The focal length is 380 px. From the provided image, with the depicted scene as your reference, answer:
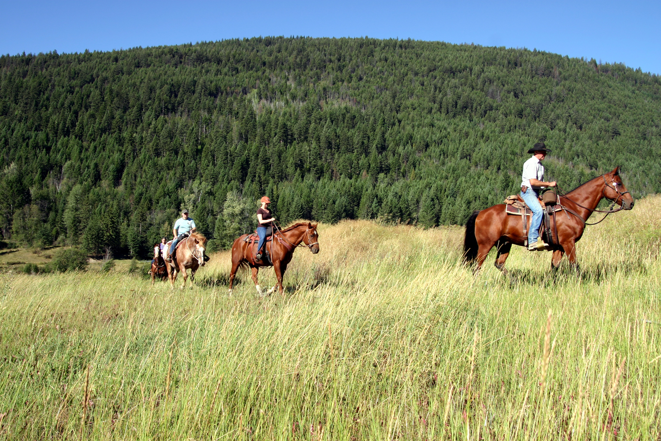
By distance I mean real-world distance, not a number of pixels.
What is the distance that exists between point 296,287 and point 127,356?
4.50 metres

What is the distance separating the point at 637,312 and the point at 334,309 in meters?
3.18

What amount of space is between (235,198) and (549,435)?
231ft

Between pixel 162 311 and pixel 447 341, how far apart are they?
181 inches

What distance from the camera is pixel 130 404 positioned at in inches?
122

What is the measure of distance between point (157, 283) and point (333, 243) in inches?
262

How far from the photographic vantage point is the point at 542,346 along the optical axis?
361cm

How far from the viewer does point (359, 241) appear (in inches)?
625

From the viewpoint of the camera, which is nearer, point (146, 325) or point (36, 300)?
point (146, 325)

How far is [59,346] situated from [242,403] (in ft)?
9.04

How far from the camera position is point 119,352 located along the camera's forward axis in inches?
161

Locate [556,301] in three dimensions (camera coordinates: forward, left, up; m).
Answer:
(5.12, -3.04, -1.08)

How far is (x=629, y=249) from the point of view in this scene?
8812 millimetres

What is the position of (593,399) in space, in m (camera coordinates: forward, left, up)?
(2.43, -1.68, -1.14)

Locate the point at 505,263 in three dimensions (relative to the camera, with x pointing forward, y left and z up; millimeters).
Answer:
(9328, -4285, -1063)

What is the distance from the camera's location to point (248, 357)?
10.8 ft

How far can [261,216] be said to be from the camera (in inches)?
365

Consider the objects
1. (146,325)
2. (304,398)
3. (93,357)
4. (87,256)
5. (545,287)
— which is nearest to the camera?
(304,398)

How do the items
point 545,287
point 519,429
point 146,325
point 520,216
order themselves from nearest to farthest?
point 519,429 → point 146,325 → point 545,287 → point 520,216

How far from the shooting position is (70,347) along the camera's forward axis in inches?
161

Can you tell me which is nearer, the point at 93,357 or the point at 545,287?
the point at 93,357

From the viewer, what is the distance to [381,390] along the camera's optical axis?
10.1 feet

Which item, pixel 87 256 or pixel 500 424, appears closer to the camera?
pixel 500 424
